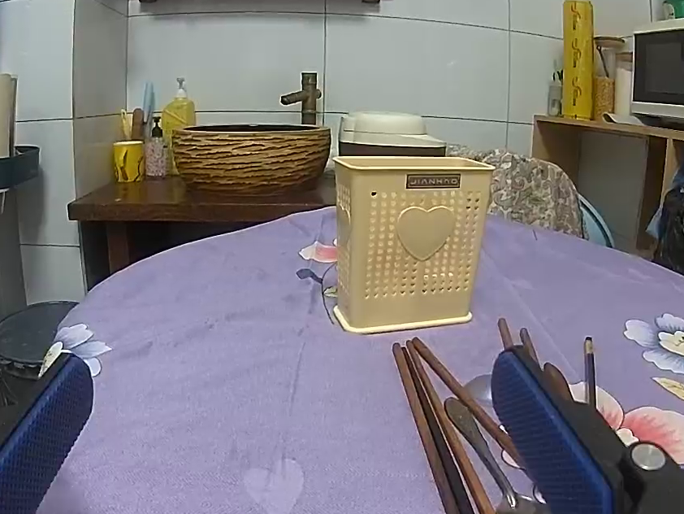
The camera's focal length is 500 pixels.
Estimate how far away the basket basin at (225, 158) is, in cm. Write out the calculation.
Physical span ≈ 15.0 cm
Edges: (251, 124), (251, 194)
Span in the image = 194 - 124 = 70 px
Depth = focal length * physical span / span in the image = 500 * 15.0 / 70 = 107.1 cm
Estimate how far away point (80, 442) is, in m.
0.279
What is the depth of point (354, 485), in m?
0.256
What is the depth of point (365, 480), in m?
0.261
